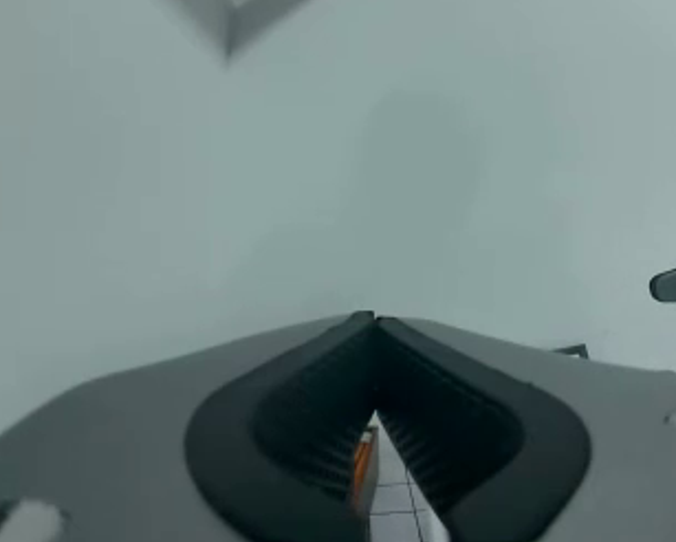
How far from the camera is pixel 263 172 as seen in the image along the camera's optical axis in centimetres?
67.9

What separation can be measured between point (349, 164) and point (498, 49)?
0.433m

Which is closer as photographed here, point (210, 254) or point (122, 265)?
point (122, 265)

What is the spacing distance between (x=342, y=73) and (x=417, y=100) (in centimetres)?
17.9

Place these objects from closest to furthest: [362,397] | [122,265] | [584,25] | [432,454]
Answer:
[432,454] < [362,397] < [122,265] < [584,25]

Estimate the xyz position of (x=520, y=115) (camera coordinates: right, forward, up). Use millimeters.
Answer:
(386, 577, 305)

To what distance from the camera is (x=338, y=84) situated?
636 millimetres

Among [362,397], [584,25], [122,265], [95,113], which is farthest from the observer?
[584,25]

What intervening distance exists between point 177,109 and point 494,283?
69.0 cm

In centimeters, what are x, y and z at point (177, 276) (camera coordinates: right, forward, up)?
(-29.2, 60.3, -2.1)

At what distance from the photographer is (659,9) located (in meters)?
0.461

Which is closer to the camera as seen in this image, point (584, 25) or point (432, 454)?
point (432, 454)

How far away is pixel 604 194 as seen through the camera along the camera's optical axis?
1.855ft

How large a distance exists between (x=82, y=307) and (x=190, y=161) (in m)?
0.339

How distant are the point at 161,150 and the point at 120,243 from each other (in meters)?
0.178

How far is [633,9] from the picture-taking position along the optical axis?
1.573 ft

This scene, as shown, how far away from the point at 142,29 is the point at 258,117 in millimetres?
309

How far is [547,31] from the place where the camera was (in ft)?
1.765

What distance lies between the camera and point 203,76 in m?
0.598

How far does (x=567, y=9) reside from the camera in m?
0.519

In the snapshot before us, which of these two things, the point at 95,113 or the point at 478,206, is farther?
the point at 478,206

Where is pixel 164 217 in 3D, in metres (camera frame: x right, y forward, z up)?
(-0.302, 0.550, 0.079)

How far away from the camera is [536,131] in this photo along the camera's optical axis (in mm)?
575
